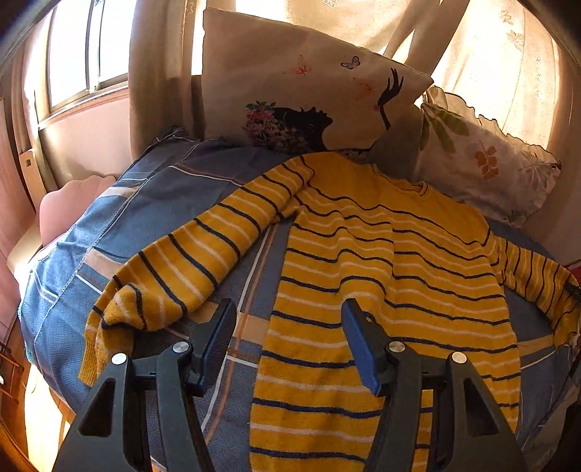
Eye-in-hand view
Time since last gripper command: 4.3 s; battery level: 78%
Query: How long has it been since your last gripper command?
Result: 4.3 seconds
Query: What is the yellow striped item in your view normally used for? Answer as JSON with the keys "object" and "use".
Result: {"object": "striped long-sleeved top", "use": "wearing on the upper body"}
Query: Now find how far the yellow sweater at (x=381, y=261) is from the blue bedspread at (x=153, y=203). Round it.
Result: 32 cm
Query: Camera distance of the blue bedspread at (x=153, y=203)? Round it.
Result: 29 cm
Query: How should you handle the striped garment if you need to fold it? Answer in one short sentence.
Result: Pinch the fabric gently by an edge and fold it over slowly without pulling hard.
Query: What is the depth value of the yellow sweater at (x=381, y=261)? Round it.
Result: 24 cm
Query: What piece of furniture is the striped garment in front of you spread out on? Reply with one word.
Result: Bed
